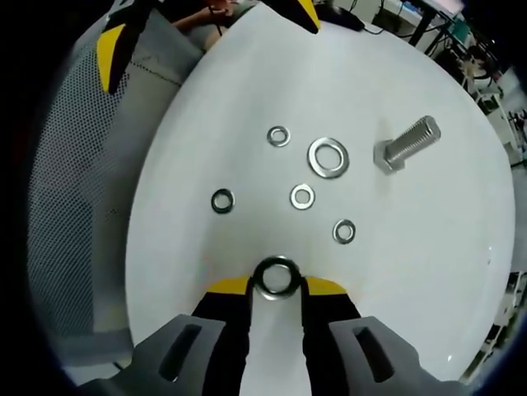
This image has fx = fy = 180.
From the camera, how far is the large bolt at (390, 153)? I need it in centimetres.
Close to 11.3 centimetres.
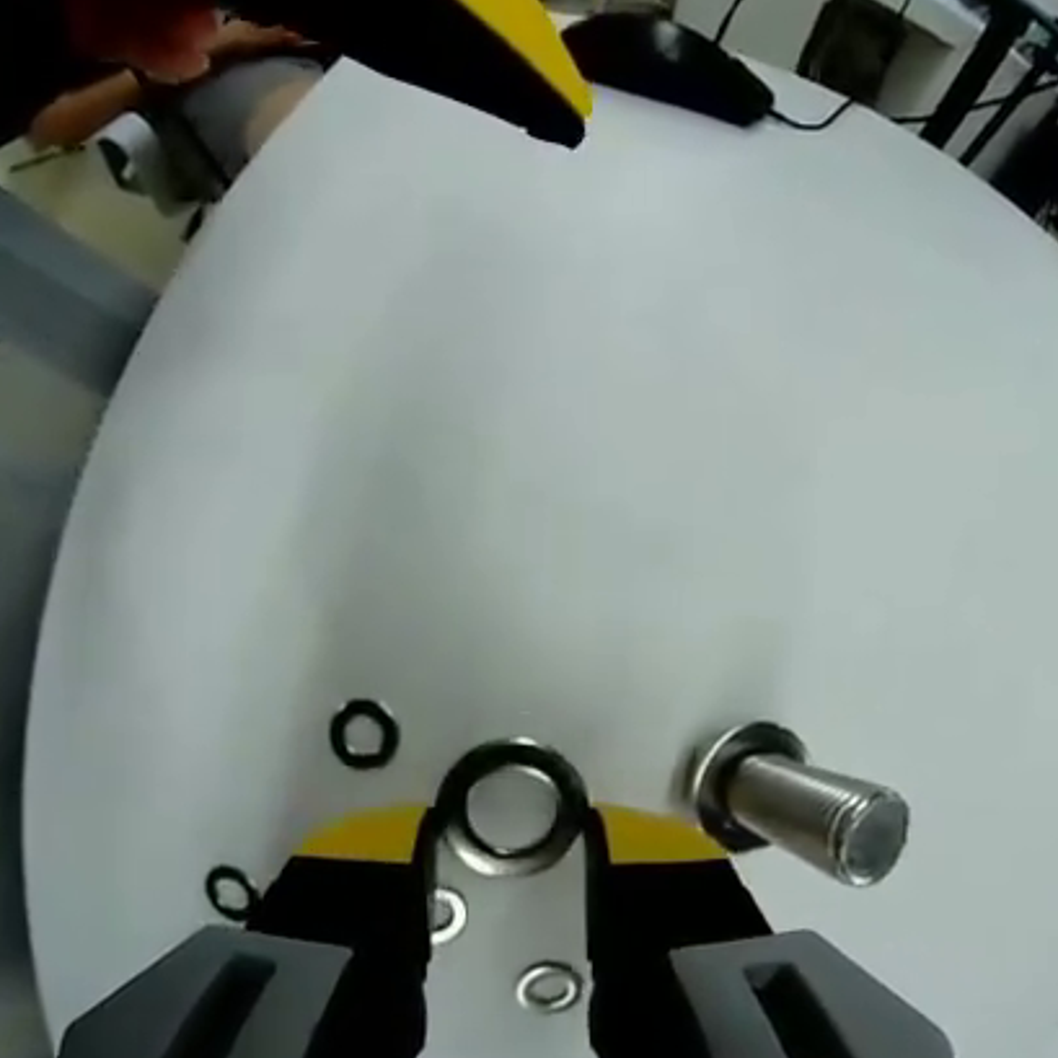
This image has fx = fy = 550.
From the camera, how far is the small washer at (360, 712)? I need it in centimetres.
Close to 13.8 centimetres.
